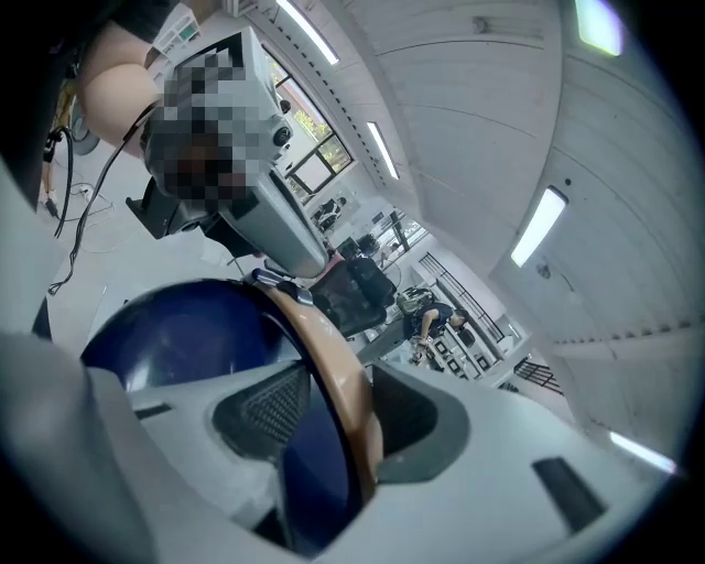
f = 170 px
Prompt: How far from the camera would you say the spot at 405,151 is?
Response: about 2.19 meters

Prompt: Need to know how much deeper the spot at 331,182 is than the spot at 490,360.
Response: about 2.11 meters

Prompt: how far away is the spot at 490,360 from the spot at 481,358
Response: about 0.16 meters

Prompt: From this vantage point, how far off is the spot at 408,171?
Response: about 2.61 meters

Prompt: Which object lies further away from the lens, the spot at 444,235 or the spot at 399,149?
Response: the spot at 444,235

